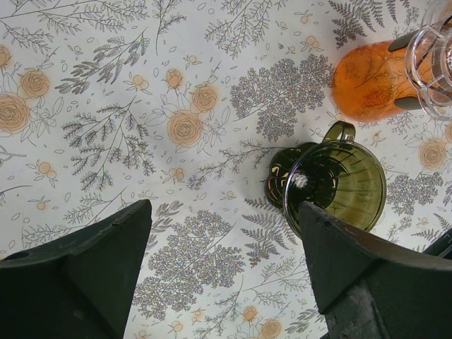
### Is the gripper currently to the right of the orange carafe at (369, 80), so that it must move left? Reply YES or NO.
NO.

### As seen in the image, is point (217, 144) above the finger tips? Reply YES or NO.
YES.

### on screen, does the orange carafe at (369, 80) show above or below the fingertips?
Above.

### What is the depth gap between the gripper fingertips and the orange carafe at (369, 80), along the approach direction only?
6.6 inches.

